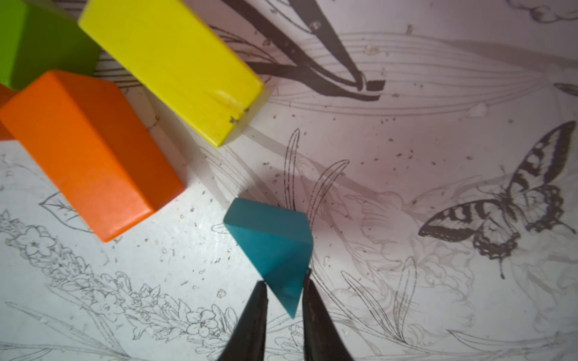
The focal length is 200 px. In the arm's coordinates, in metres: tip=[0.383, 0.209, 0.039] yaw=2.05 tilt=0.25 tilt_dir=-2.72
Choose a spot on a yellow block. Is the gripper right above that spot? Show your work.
Yellow block: pixel (153, 34)
Spot straight below the gripper: (284, 292)
Offset right in the picture ≈ -0.046 m
Offset up in the picture ≈ 0.100 m
Picture right, in the arm's axes = (cos(yaw), sin(yaw)) = (cos(2.05), sin(2.05)) = (-0.461, 0.887)
Picture up, in the arm's axes = (-sin(yaw), cos(yaw)) = (-0.887, -0.461)
Move = offset right × picture right + offset up × picture up = -0.046 × (-0.461, 0.887) + 0.100 × (-0.887, -0.461) = (-0.067, -0.087) m
Target = tip + move = (0.383, 0.209) + (-0.067, -0.087) = (0.316, 0.122) m
Distance to move = √((-0.067)² + (-0.087)²) = 0.110 m
Lined up (within 0.02 m)? 0.110 ≥ 0.02, so no
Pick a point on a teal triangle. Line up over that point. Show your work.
Teal triangle: pixel (269, 231)
Spot straight below the gripper: (284, 292)
Offset right in the picture ≈ -0.007 m
Offset up in the picture ≈ 0.028 m
Picture right, in the arm's axes = (cos(yaw), sin(yaw)) = (cos(2.05), sin(2.05)) = (-0.461, 0.887)
Picture up, in the arm's axes = (-sin(yaw), cos(yaw)) = (-0.887, -0.461)
Move = offset right × picture right + offset up × picture up = -0.007 × (-0.461, 0.887) + 0.028 × (-0.887, -0.461) = (-0.022, -0.019) m
Target = tip + move = (0.383, 0.209) + (-0.022, -0.019) = (0.361, 0.190) m
Distance to move = √((-0.022)² + (-0.019)²) = 0.029 m
Already lined up (within 0.02 m)? 0.029 ≥ 0.02, so no
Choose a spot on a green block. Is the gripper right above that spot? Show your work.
Green block: pixel (45, 43)
Spot straight below the gripper: (284, 292)
Offset right in the picture ≈ -0.092 m
Offset up in the picture ≈ 0.100 m
Picture right, in the arm's axes = (cos(yaw), sin(yaw)) = (cos(2.05), sin(2.05)) = (-0.461, 0.887)
Picture up, in the arm's axes = (-sin(yaw), cos(yaw)) = (-0.887, -0.461)
Move = offset right × picture right + offset up × picture up = -0.092 × (-0.461, 0.887) + 0.100 × (-0.887, -0.461) = (-0.046, -0.128) m
Target = tip + move = (0.383, 0.209) + (-0.046, -0.128) = (0.337, 0.081) m
Distance to move = √((-0.046)² + (-0.128)²) = 0.136 m
Lined up (within 0.02 m)? 0.136 ≥ 0.02, so no
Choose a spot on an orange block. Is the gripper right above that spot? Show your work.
Orange block: pixel (71, 118)
Spot straight below the gripper: (284, 292)
Offset right in the picture ≈ -0.082 m
Offset up in the picture ≈ 0.073 m
Picture right, in the arm's axes = (cos(yaw), sin(yaw)) = (cos(2.05), sin(2.05)) = (-0.461, 0.887)
Picture up, in the arm's axes = (-sin(yaw), cos(yaw)) = (-0.887, -0.461)
Move = offset right × picture right + offset up × picture up = -0.082 × (-0.461, 0.887) + 0.073 × (-0.887, -0.461) = (-0.027, -0.106) m
Target = tip + move = (0.383, 0.209) + (-0.027, -0.106) = (0.356, 0.103) m
Distance to move = √((-0.027)² + (-0.106)²) = 0.109 m
Lined up (within 0.02 m)? 0.109 ≥ 0.02, so no
